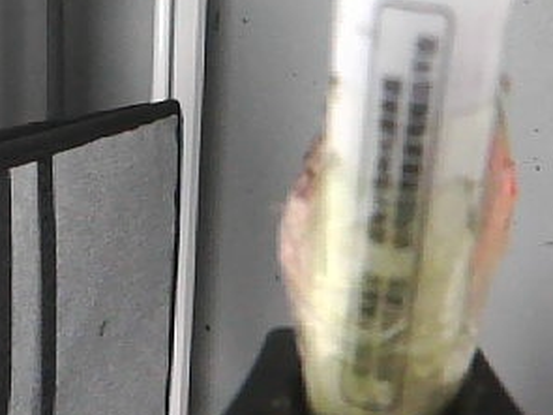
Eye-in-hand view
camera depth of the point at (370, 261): 0.081 m
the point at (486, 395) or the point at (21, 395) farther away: the point at (21, 395)
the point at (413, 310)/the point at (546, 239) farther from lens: the point at (546, 239)
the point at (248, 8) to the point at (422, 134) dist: 0.847 m
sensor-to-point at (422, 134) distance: 0.074 m
